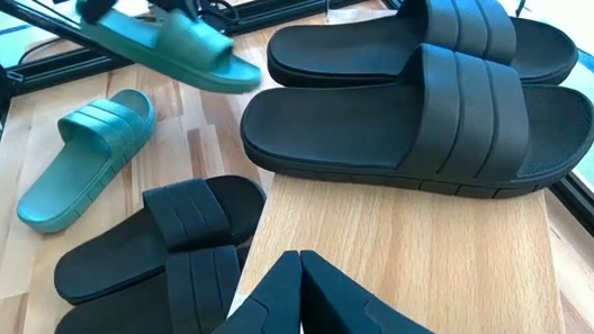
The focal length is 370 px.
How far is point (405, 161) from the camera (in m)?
0.246
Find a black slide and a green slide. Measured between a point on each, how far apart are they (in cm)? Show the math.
Black slide: pixel (344, 55), depth ≈ 32.7 cm
Green slide: pixel (107, 129), depth ≈ 51.7 cm
Offset across the image ≈ 29.9 cm
Depth offset = 51.7 - 32.7 = 19.0 cm
Total distance = √(offset across the image² + depth offset²) = √(29.9² + 19.0²) = 35.4 cm
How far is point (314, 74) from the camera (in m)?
0.316
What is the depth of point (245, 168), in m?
0.499
